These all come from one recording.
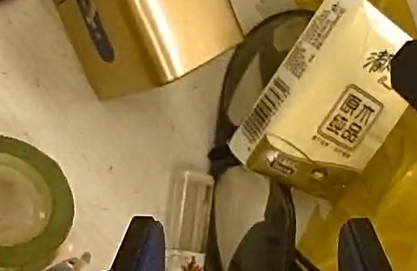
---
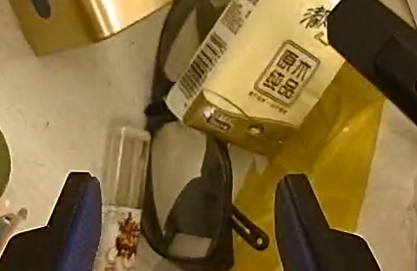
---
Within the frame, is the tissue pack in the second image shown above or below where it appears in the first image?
Above.
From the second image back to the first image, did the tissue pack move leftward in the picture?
No.
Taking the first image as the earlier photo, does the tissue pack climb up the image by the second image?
Yes.
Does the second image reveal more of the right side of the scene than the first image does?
Yes.
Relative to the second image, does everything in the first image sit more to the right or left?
Right.
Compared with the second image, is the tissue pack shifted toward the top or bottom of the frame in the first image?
Bottom.
